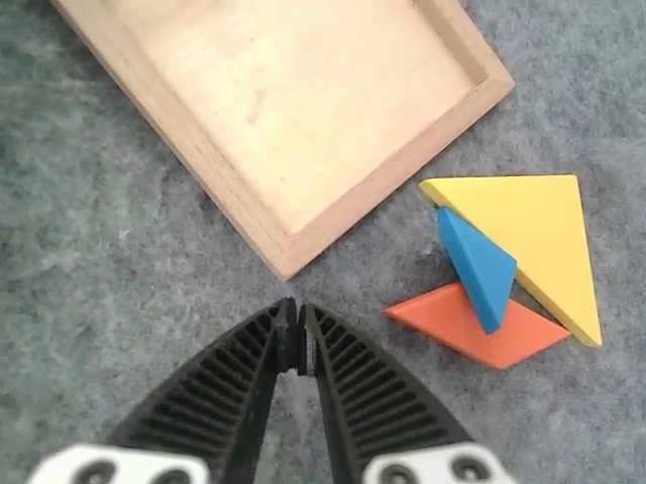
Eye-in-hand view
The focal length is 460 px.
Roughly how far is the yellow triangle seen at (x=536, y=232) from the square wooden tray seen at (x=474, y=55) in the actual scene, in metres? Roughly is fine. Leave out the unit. 0.07
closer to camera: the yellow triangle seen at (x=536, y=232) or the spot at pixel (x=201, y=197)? spot at pixel (x=201, y=197)
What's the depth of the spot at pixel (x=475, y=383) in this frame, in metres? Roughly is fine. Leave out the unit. 0.17
